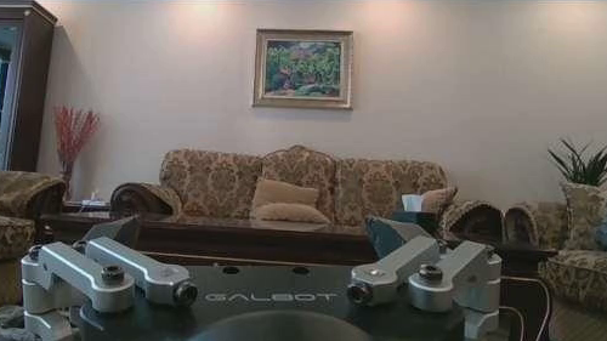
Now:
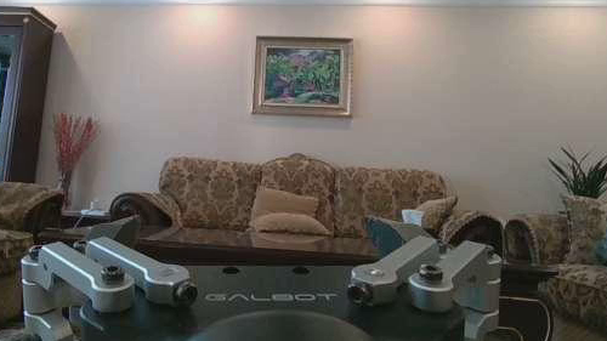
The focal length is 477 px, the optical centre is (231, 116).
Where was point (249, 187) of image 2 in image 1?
[250, 178]
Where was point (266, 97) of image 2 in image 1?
[267, 90]
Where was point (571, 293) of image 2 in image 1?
[570, 277]
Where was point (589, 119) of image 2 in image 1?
[589, 111]
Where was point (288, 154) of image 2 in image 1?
[288, 146]
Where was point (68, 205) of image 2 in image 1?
[69, 196]
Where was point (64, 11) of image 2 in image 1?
[65, 4]
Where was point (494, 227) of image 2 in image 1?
[494, 216]
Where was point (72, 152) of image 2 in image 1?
[73, 144]
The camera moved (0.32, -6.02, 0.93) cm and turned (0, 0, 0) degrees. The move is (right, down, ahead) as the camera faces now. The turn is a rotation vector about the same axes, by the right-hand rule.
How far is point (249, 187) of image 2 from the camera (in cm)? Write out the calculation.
In image 1: (250, 178)
Lens distortion: small
Corrected for the turn = (250, 178) rotated by (0, 0, 0) degrees = (250, 178)
Disparity in y = 178 - 187 = -9 px, too small to triangulate
Depth by eye ~ 346.1 cm
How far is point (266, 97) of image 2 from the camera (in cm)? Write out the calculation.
In image 1: (267, 90)
Lens distortion: small
Corrected for the turn = (267, 90) rotated by (0, 0, 0) degrees = (267, 90)
Disparity in y = 90 - 97 = -7 px, too small to triangulate
Depth by eye ~ 388.4 cm
